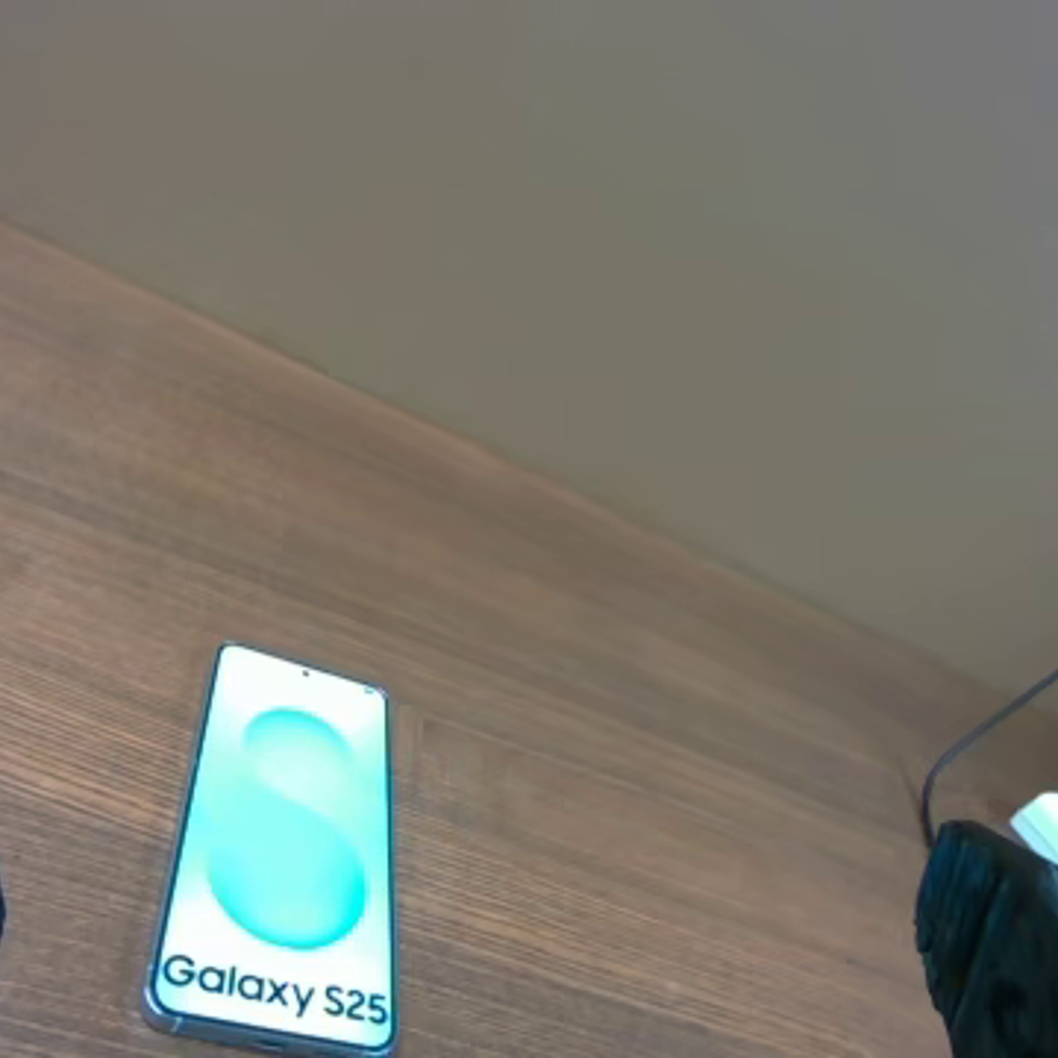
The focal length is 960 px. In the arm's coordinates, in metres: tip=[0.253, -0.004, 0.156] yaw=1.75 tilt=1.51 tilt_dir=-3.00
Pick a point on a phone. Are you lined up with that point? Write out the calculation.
Phone: at (283, 853)
Where the gripper would land if lowered vertically: below the image
Error right in the image ~ 0.023 m
Error up in the image ~ 0.138 m
Image right, in the arm's axes = (cos(yaw), sin(yaw)) = (cos(1.75), sin(1.75)) = (-0.178, 0.984)
Image up, in the arm's axes = (-sin(yaw), cos(yaw)) = (-0.984, -0.178)
Move = error right * image right + error up * image up = 0.023 * (-0.178, 0.984) + 0.138 * (-0.984, -0.178) = (-0.140, -0.002) m
New position = tip + move = (0.253, -0.004) + (-0.140, -0.002) = (0.113, -0.006) m
Length of the move = sqrt((-0.140)**2 + (-0.002)**2) = 0.140 m
Lined up (within 0.02 m)? 0.140 >= 0.02, so no
